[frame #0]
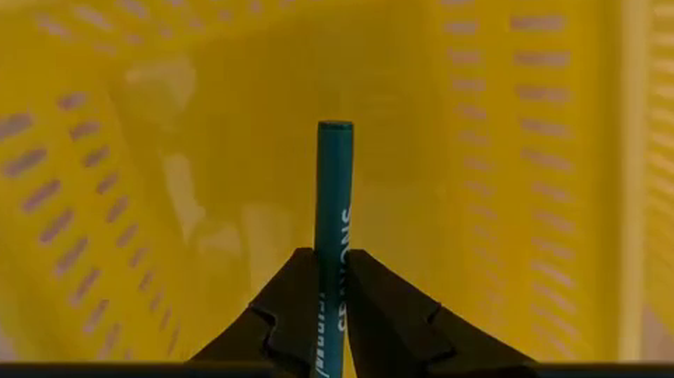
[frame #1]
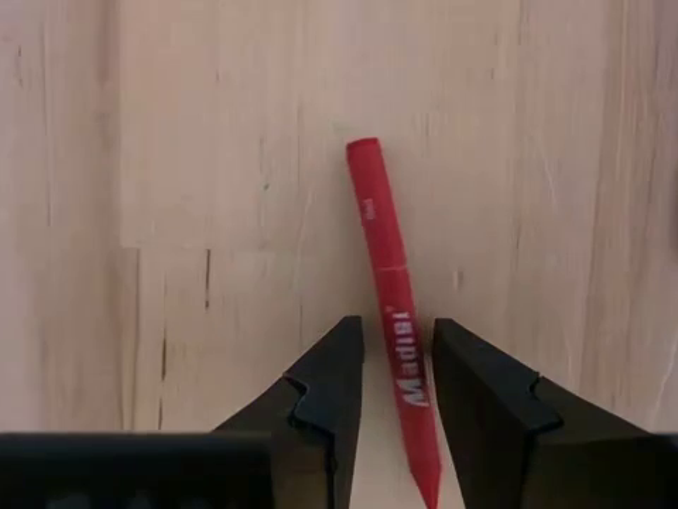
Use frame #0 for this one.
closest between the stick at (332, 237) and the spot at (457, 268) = the stick at (332, 237)
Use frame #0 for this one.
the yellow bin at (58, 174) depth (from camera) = 8.5 cm
